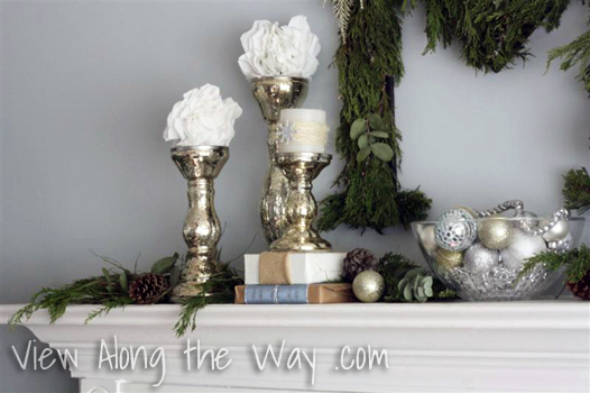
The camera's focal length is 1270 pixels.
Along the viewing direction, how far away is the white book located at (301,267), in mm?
It's roughly 2231 mm from the lens.
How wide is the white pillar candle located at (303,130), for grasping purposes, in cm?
I'd put it at 7.7 cm.
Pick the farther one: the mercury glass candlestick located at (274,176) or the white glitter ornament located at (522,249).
It's the mercury glass candlestick.
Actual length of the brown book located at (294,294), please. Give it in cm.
Roughly 20.7 cm at its longest.
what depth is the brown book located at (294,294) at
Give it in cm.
That's 221.7 cm.
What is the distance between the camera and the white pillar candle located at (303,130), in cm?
I'd estimate 228.5 cm.
